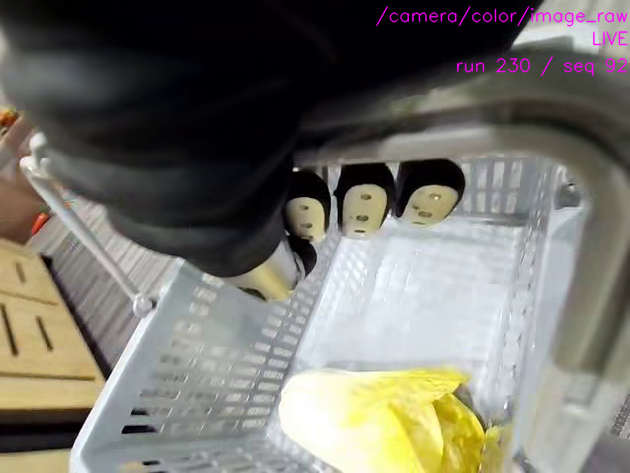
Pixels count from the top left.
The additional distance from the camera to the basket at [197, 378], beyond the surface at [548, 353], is 7.8in.
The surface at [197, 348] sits 10.1in from the camera.
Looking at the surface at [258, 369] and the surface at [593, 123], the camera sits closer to the surface at [593, 123].
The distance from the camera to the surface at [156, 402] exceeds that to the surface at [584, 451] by 6.7in.
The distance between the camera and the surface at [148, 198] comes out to 2.2in.
